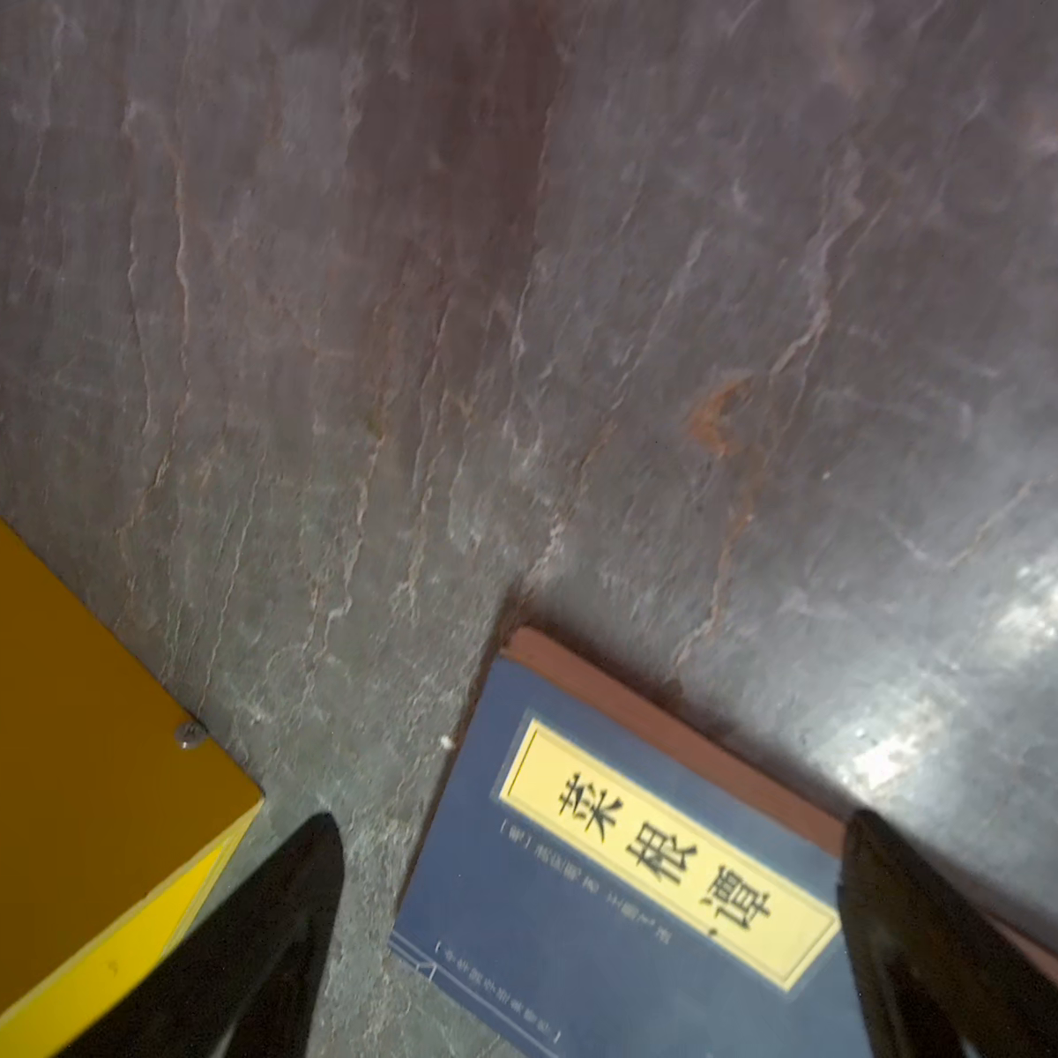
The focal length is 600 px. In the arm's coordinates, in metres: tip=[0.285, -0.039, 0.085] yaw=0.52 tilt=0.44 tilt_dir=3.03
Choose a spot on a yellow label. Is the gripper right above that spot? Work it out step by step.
Yellow label: pixel (731, 901)
Where the gripper would land: (675, 652)
Offset right in the image ≈ 0.020 m
Offset up in the image ≈ -0.058 m
Image right, in the arm's axes = (cos(yaw), sin(yaw)) = (cos(0.52), sin(0.52)) = (0.868, 0.497)
Image up, in the arm's axes = (-sin(yaw), cos(yaw)) = (-0.497, 0.868)
Move = offset right * image right + offset up * image up = 0.020 * (0.868, 0.497) + (-0.058) * (-0.497, 0.868) = (0.046, -0.040) m
Target = tip + move = (0.285, -0.039) + (0.046, -0.040) = (0.331, -0.079) m
Distance to move = sqrt(0.046^2 + (-0.040)^2) = 0.061 m
Lined up (within 0.02 m)? 0.061 >= 0.02, so no
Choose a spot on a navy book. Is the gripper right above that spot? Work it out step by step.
Navy book: pixel (620, 912)
Where the gripper would land: (675, 652)
Offset right in the image ≈ -0.011 m
Offset up in the image ≈ -0.072 m
Image right, in the arm's axes = (cos(yaw), sin(yaw)) = (cos(0.52), sin(0.52)) = (0.868, 0.497)
Image up, in the arm's axes = (-sin(yaw), cos(yaw)) = (-0.497, 0.868)
Move = offset right * image right + offset up * image up = -0.011 * (0.868, 0.497) + (-0.072) * (-0.497, 0.868) = (0.026, -0.068) m
Target = tip + move = (0.285, -0.039) + (0.026, -0.068) = (0.311, -0.107) m
Distance to move = sqrt(0.026^2 + (-0.068)^2) = 0.073 m
Lined up (within 0.02 m)? 0.073 >= 0.02, so no
